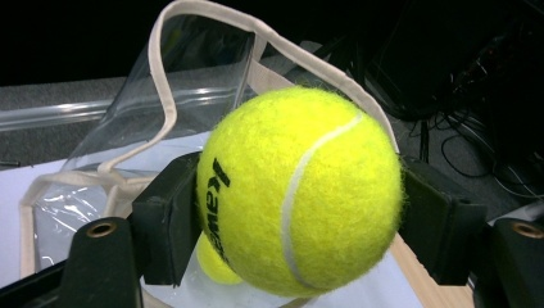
viewer distance to point (x=506, y=32): 138.2 cm
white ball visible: no
distance from camera to the ball at (x=302, y=193): 6.4 cm
line length point (x=241, y=194) to point (x=488, y=272): 6.0 cm
